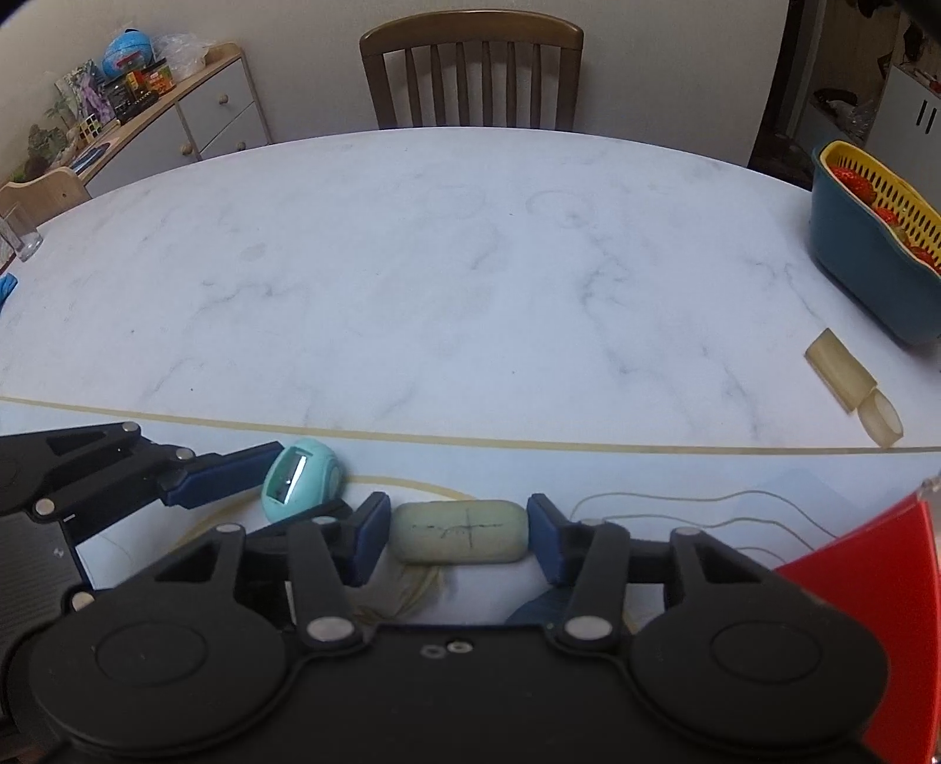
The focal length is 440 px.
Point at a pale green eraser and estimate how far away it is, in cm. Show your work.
Location: (459, 530)
Edge pixels: (458, 500), (459, 565)
Size in the image = √((459 − 458)² + (565 − 500)²) = 65 px
Real size ≈ 2.4 cm
Distance = focal length × real size ÷ size in the image = 440 × 2.4 ÷ 65 = 16.2 cm
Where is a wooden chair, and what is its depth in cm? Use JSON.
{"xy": [486, 73], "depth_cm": 75.7}
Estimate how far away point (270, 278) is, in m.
0.254
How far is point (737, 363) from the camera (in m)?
0.201
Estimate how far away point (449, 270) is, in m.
0.243
